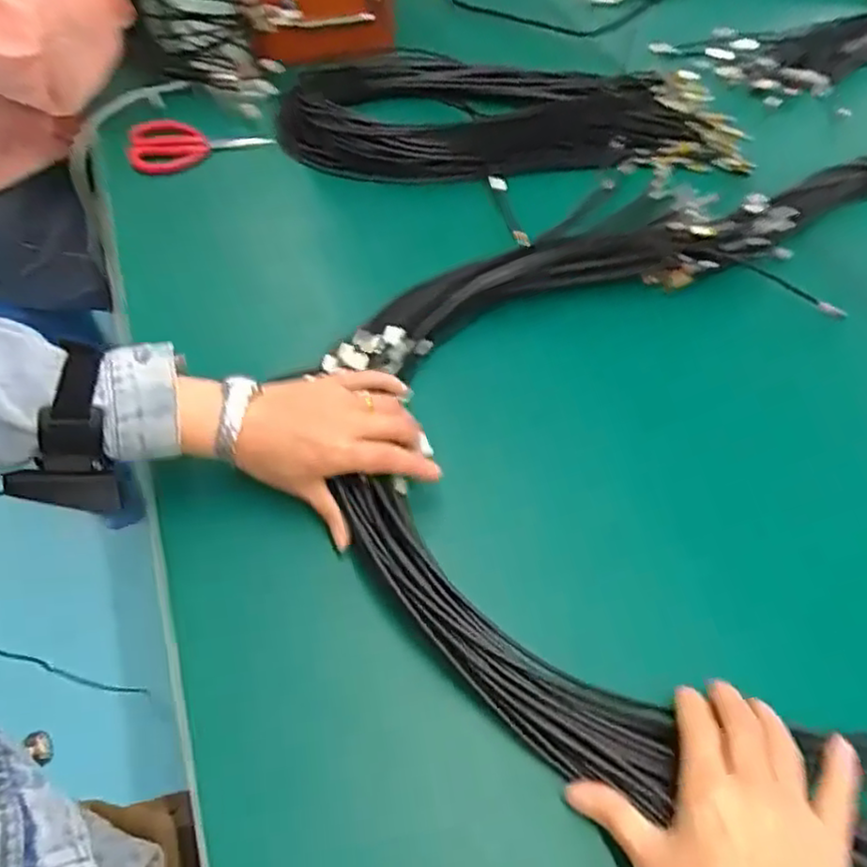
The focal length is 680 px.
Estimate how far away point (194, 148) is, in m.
0.715
